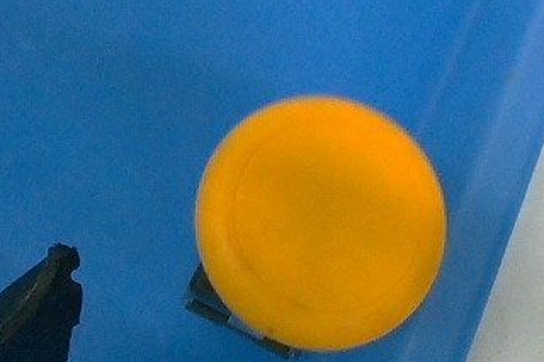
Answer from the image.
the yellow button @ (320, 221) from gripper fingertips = 0.4 inches
